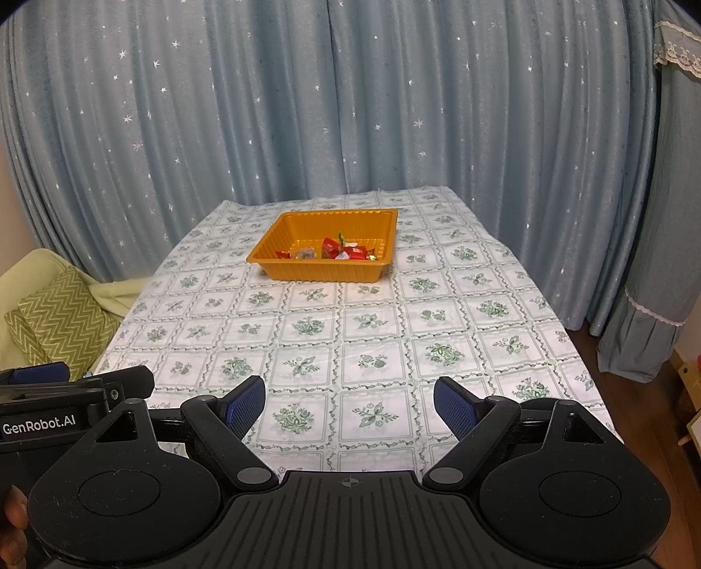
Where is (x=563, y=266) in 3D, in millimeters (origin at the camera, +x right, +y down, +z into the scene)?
(983, -166, 1268)

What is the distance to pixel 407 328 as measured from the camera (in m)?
0.494

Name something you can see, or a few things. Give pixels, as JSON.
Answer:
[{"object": "red-wrapped snacks", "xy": [352, 251]}]

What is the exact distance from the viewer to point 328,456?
13.25 inches

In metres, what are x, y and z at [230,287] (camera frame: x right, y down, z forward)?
(-0.244, -0.031, 0.645)

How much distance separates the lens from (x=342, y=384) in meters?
0.422

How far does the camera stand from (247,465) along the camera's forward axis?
2.36 inches

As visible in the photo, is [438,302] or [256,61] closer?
[438,302]

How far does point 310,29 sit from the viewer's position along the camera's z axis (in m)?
0.693

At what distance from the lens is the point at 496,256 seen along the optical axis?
62.5 cm

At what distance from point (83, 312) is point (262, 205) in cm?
85.8

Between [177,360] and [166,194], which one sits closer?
[177,360]

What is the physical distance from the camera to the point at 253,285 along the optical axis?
0.640 m

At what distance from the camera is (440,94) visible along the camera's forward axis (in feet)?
2.671

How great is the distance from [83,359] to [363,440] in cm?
117.1

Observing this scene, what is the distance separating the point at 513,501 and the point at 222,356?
0.501 metres

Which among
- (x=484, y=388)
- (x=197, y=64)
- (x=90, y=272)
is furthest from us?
(x=90, y=272)

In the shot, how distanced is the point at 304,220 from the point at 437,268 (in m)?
0.323
